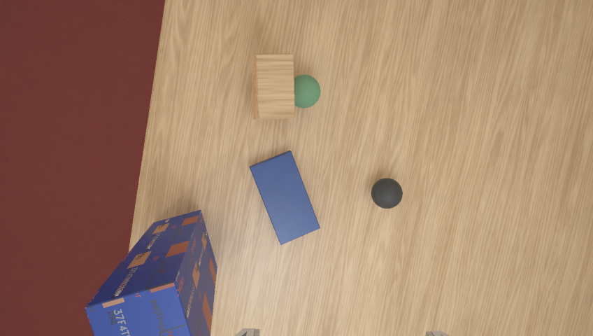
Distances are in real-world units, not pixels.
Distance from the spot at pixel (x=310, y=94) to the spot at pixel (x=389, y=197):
16.1cm
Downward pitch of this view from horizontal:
78 deg
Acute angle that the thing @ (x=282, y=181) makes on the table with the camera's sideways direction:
69 deg
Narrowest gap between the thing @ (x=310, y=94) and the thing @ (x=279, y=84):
0.4cm
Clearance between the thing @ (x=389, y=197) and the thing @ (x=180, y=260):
21.4cm
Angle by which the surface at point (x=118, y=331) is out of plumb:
90 deg
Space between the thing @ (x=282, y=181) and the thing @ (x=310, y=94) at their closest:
5.4cm
